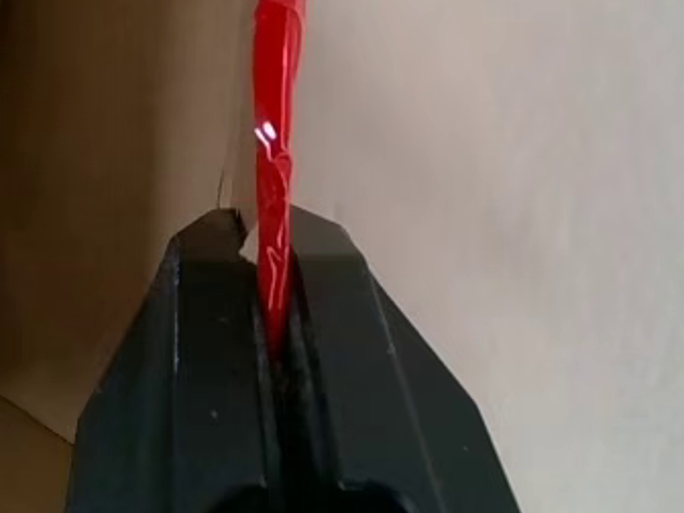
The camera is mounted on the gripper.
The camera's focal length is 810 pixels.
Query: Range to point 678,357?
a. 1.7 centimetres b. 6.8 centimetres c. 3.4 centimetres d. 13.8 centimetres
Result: d
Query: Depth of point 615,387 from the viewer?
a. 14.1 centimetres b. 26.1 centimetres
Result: a
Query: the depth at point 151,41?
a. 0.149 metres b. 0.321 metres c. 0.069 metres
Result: a
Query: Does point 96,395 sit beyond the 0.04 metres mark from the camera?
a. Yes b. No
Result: a
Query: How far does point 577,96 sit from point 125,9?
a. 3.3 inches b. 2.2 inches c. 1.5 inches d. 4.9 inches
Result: a
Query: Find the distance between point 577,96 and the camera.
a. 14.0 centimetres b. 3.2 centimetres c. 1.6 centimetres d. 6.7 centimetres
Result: a
